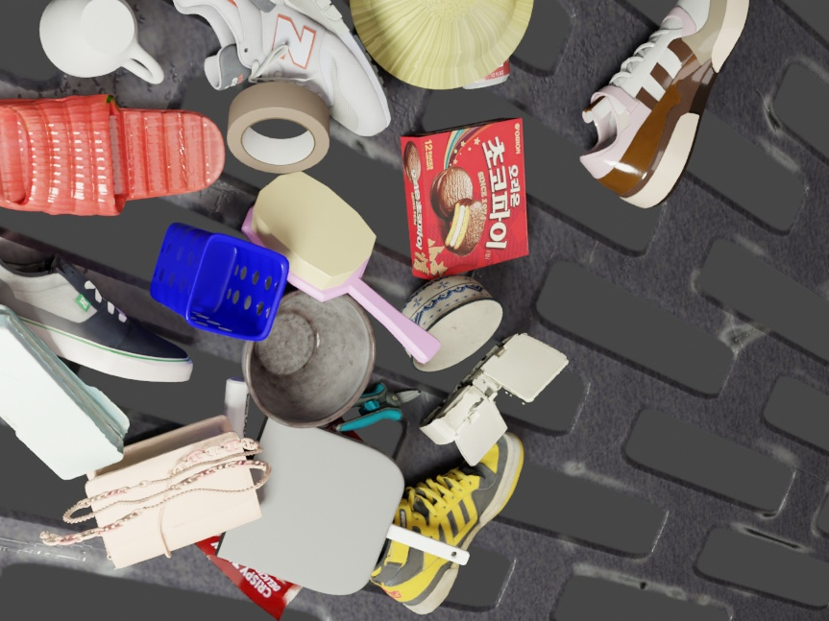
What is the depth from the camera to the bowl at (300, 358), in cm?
89.9
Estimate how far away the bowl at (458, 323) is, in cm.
95.9
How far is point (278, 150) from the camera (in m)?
0.80
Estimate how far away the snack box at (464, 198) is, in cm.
96.6
